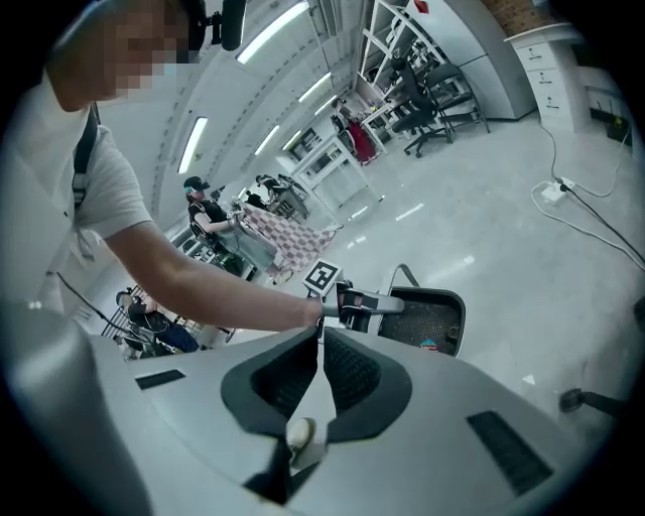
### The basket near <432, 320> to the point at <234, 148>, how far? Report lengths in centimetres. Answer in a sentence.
It's about 505.9 cm.

